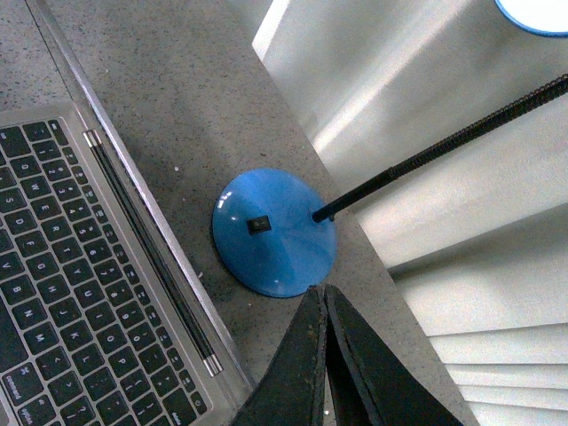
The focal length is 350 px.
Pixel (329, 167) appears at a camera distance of 449 mm.
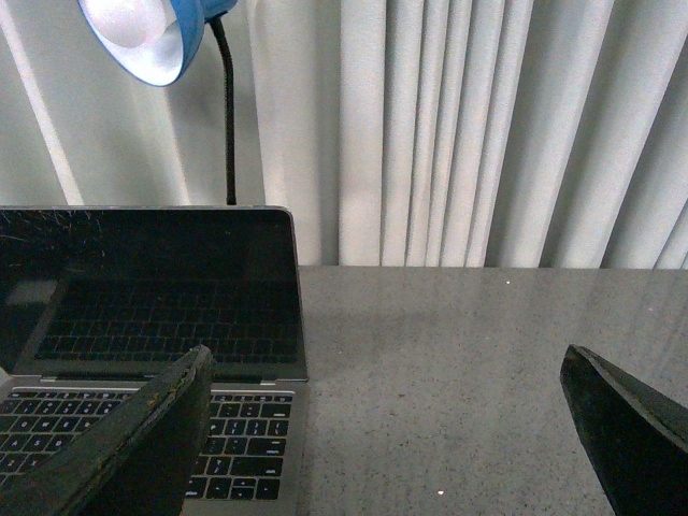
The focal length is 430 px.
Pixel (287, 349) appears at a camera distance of 388 mm.
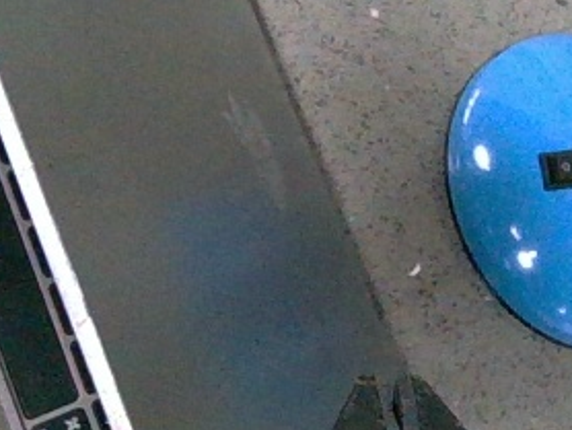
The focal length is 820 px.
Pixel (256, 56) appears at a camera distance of 287 mm.
